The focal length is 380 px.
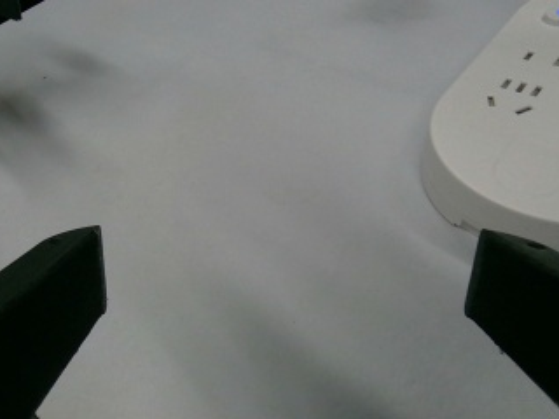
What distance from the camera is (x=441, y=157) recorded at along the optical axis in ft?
0.553

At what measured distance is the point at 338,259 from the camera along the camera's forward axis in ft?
0.598

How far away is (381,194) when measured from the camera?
0.654 feet

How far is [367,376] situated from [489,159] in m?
0.101

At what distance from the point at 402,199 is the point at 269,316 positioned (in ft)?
0.287

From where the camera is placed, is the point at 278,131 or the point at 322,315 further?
the point at 278,131

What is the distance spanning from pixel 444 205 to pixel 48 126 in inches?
11.64

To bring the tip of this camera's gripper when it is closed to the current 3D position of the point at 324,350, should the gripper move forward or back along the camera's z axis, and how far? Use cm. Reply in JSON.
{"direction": "forward", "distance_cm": 4.6}

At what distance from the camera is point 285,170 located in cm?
22.1

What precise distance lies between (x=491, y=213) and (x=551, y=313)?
0.088m

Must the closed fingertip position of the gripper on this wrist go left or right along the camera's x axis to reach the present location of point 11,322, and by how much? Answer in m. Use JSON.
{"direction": "left", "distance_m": 0.040}

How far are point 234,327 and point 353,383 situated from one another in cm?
5.5

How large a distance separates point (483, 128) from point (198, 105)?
18.2 cm

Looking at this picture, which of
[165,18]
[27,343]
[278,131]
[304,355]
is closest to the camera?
[27,343]

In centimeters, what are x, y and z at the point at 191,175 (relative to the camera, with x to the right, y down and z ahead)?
(-5.5, -2.1, 23.2)

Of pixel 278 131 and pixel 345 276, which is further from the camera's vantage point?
pixel 278 131

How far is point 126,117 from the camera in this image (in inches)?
11.02

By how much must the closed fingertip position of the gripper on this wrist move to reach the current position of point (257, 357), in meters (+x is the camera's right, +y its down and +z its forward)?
(-0.008, 0.057, 0.049)

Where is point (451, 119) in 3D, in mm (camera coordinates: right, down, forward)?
(78, -41, 180)

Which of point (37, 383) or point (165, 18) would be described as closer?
point (37, 383)

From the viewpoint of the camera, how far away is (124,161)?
0.822 ft

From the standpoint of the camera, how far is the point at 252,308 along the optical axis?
17.5cm

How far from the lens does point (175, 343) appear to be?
0.171 m

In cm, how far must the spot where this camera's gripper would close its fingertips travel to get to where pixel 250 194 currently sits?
10.4

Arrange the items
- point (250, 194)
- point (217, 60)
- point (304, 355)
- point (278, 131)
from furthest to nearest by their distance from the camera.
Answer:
point (217, 60) > point (278, 131) > point (250, 194) > point (304, 355)

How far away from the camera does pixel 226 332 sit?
170 mm

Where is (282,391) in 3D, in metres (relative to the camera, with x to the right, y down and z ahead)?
(0.001, 0.073, 0.152)
